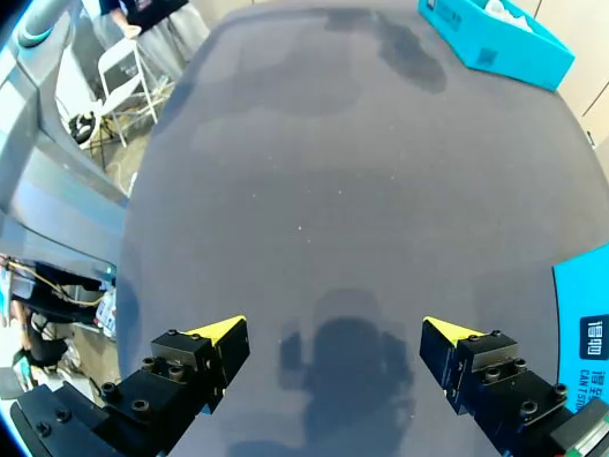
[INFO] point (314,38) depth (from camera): 42.0 centimeters
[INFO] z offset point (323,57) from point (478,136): 11.0 centimeters
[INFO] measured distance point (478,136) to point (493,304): 24.2 centimeters
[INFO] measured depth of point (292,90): 35.8 centimeters
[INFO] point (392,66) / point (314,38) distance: 20.2 centimeters
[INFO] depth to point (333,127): 31.5 centimeters
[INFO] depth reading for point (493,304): 20.2 centimeters
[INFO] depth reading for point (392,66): 34.9 centimeters
